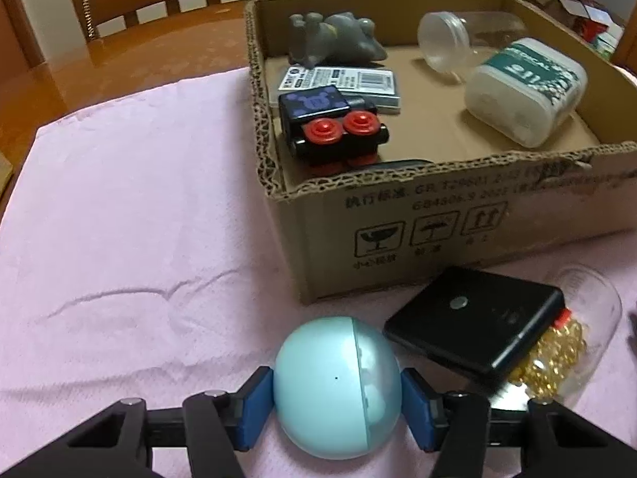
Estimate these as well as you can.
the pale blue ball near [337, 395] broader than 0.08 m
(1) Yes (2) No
(2) No
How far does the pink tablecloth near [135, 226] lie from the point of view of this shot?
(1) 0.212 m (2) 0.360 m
(1) 0.212 m
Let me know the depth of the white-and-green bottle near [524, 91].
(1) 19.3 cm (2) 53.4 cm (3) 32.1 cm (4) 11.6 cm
(1) 19.3 cm
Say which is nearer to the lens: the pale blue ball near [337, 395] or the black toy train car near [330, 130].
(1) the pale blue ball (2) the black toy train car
(1) the pale blue ball
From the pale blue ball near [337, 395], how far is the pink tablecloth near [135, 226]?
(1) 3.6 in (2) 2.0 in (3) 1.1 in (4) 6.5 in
(4) 6.5 in
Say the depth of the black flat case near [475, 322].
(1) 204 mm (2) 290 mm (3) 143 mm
(3) 143 mm
